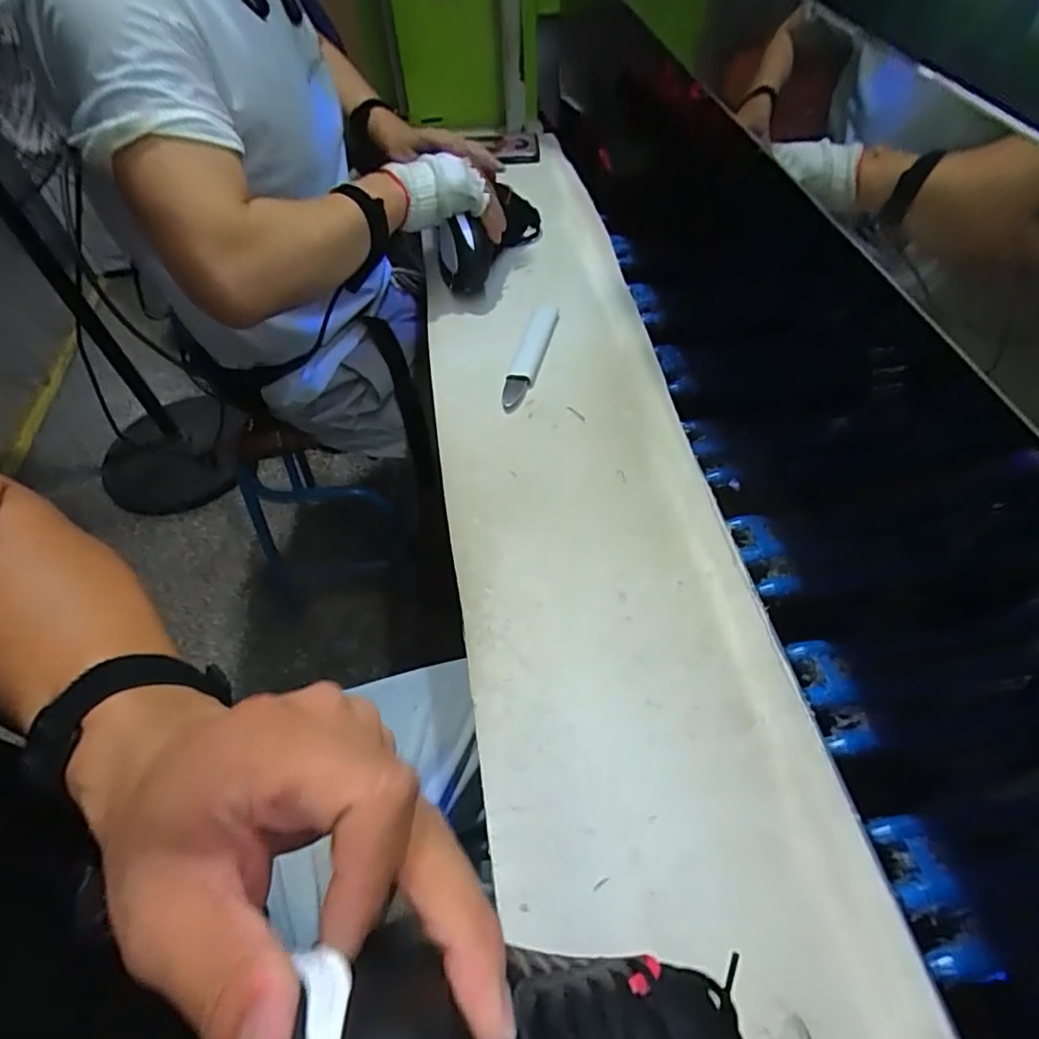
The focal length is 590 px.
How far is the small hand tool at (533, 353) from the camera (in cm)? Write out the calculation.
Edges: (548, 306), (507, 413)
Actual span across the line of sight ~ 12.5 cm
Span in the image = sqrt((548 - 507)**2 + (413 - 306)**2) = 115 px
Distance from the camera = focal length * actual span / span in the image = 590 * 12.5 / 115 = 64.1 cm
